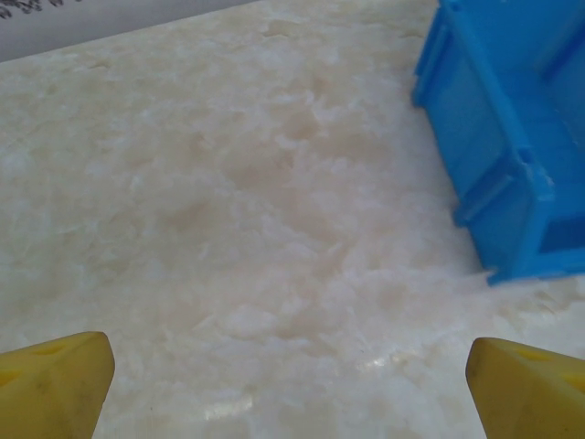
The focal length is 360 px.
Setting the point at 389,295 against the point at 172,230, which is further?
the point at 172,230

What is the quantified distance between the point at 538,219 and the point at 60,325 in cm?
38.0

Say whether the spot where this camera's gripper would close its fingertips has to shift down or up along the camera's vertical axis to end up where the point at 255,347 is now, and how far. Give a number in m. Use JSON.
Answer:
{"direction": "down", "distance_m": 0.069}

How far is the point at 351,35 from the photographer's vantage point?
1.382 ft

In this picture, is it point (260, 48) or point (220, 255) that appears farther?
point (260, 48)

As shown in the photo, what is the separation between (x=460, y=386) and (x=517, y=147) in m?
0.183

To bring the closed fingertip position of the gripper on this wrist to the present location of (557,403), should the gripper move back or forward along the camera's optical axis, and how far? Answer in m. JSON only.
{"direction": "back", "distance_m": 0.028}

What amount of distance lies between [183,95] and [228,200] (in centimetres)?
14.6

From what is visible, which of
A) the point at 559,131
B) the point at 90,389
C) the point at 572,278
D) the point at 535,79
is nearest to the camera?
the point at 90,389

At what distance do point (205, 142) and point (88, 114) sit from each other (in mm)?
145

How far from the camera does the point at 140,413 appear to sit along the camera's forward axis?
28.4 cm

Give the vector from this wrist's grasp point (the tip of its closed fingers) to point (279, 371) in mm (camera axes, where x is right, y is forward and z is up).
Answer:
(-7, 196, -86)

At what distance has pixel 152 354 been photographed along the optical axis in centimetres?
30.0

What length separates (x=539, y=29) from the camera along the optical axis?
0.338m

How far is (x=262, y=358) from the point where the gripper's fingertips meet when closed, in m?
0.216

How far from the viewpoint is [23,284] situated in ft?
1.083

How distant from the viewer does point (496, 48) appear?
0.348m

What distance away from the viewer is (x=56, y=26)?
436 millimetres

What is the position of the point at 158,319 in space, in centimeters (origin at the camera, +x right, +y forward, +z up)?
(-11.1, 31.1, -8.4)

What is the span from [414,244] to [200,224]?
19.8 cm

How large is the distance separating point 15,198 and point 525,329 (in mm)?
492

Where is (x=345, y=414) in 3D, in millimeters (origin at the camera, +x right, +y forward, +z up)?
(46, 276, -148)

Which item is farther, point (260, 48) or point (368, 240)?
point (260, 48)

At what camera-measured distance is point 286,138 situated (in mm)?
372

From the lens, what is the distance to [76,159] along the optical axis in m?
0.379

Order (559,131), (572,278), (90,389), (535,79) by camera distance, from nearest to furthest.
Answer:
(90,389) < (572,278) < (559,131) < (535,79)

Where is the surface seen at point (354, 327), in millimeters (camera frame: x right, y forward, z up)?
(56, 299, -88)
